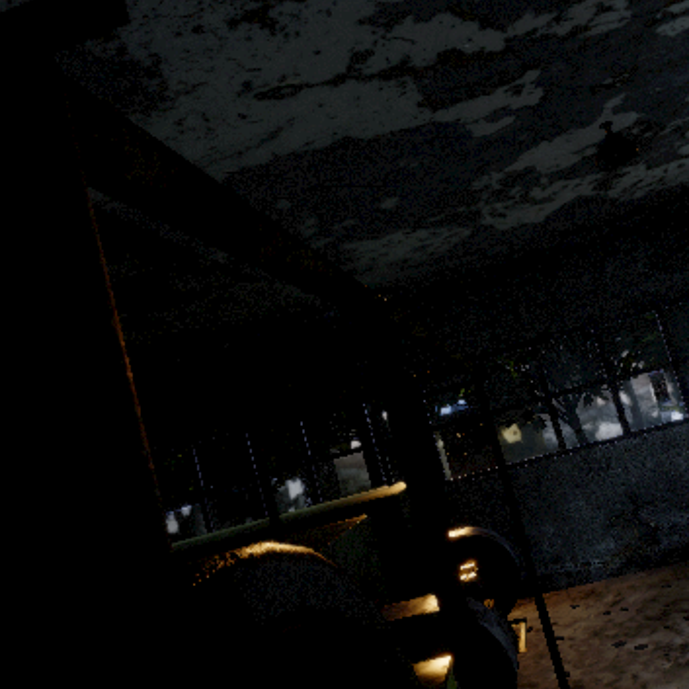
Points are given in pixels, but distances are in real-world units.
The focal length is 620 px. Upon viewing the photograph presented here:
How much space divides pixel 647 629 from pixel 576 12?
8571 millimetres

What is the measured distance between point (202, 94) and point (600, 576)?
1127 centimetres

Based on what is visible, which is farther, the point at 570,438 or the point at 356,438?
the point at 570,438

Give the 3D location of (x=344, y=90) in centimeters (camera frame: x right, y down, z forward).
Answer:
(4, -218, 555)

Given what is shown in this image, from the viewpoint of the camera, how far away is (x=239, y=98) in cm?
535

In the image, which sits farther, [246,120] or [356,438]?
[356,438]

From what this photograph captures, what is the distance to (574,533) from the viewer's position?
12.0m

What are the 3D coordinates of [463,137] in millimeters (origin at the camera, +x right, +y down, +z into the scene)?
(1369, -2287, 6944)

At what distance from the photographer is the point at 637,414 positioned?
1043 inches

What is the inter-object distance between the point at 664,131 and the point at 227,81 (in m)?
6.08

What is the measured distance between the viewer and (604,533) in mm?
11859

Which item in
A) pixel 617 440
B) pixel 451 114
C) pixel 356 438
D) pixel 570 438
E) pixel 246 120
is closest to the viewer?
pixel 246 120

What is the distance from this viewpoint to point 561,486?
40.0ft

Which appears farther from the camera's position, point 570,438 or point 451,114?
point 570,438

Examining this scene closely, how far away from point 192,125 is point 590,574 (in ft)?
36.0

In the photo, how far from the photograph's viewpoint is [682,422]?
11.7m

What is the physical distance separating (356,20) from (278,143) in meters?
1.73

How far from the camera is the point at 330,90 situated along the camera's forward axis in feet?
18.1

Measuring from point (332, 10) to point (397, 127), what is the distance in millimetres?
1969

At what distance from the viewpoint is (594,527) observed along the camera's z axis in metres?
11.9

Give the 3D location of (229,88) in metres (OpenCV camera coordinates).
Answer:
(-0.86, -2.00, 5.20)

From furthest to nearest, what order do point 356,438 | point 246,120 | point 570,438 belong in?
point 570,438 → point 356,438 → point 246,120

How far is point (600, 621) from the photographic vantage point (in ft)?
32.2
